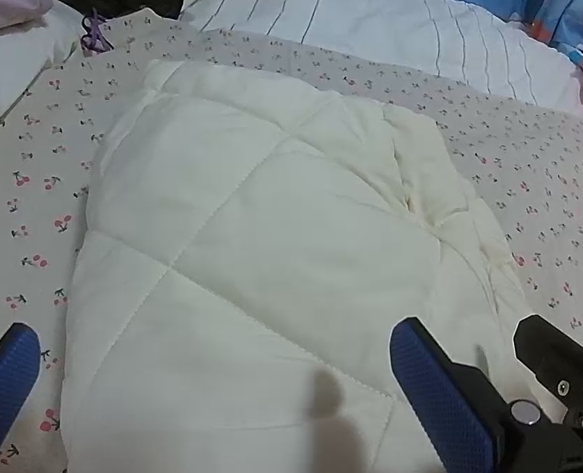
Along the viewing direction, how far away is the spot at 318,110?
It's roughly 23.0 centimeters from the lens.
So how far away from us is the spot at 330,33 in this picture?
Its depth is about 65.3 centimeters.
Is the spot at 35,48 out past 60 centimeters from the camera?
no
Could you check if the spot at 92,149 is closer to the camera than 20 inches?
yes
